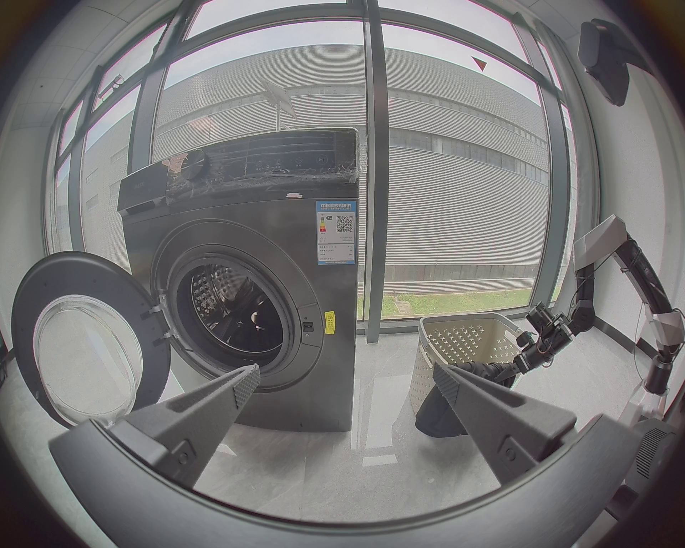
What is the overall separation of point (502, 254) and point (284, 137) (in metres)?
1.420

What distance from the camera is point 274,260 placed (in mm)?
329

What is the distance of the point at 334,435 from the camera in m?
0.517

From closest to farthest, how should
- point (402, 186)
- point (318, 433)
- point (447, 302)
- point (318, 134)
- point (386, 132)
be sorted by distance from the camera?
1. point (318, 134)
2. point (318, 433)
3. point (386, 132)
4. point (402, 186)
5. point (447, 302)

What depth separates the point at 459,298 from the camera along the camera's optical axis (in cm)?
110.1

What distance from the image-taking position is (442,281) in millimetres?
1058

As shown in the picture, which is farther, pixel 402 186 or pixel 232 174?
pixel 402 186

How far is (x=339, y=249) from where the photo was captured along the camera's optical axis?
12.68 inches

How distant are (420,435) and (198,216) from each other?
895 mm

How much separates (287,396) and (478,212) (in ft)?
4.235

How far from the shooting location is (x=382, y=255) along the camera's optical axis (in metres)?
0.856

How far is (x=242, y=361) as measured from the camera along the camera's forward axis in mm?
457

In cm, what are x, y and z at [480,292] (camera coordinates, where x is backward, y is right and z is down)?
(-109.9, 96.7, 13.2)

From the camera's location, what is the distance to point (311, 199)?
0.960 ft

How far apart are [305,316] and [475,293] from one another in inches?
48.35

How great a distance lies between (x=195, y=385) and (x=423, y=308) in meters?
1.202

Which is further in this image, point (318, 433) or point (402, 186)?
point (402, 186)

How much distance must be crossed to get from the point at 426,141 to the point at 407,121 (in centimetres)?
14.5

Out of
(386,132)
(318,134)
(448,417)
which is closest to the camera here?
(318,134)

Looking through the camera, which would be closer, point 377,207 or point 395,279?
point 377,207

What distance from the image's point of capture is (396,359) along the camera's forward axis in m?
0.880

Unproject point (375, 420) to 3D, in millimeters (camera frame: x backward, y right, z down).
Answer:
(-570, 128, 543)

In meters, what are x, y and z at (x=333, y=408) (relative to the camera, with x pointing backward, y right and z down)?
(-0.463, -0.024, 0.388)
